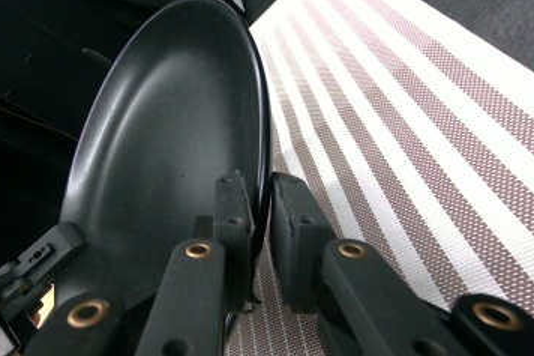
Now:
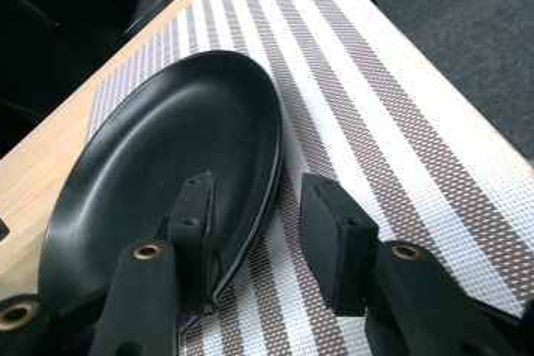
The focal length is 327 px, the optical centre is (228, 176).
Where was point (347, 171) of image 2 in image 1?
[437, 149]
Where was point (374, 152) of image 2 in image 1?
[459, 130]
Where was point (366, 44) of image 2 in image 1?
[438, 47]
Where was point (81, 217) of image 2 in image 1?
hidden
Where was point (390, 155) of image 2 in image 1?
[475, 131]
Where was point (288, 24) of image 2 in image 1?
[361, 40]
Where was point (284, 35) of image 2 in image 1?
[358, 49]
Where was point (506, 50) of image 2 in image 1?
out of view
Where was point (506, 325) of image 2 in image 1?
on the gripper
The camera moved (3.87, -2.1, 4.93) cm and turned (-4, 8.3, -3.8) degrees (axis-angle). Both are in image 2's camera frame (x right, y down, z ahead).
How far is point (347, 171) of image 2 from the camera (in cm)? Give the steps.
Same point in image 1: (437, 149)
Lens distortion: small
With the camera's turn undone = (437, 149) rotated by (4, -8.3, 3.8) degrees = (379, 140)
Disparity in x = 379 - 347 = 32 px
Pixels from centre = 379 - 228 = 151 px
Depth = (focal length * move right - pixels from centre * move ahead) / disparity = (327 * 3.87 - 151 * 4.93) / 32 = (1265.49 - 744.43) / 32 = 521.06 / 32 = 16.3 cm
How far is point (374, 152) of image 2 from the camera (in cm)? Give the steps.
Same point in image 1: (459, 130)
Lens distortion: small
With the camera's turn undone = (459, 130) rotated by (4, -8.3, 3.8) degrees = (399, 124)
Disparity in y = 124 - 152 = -28 px
Pixels from centre = 124 - 176 = -52 px
Depth = (focal length * move down - pixels from centre * move ahead) / disparity = (327 * (-2.1) - (-52) * 4.93) / (-28) = (-686.7 - (-256.36)) / (-28) = -430.34 / (-28) = 15.4 cm
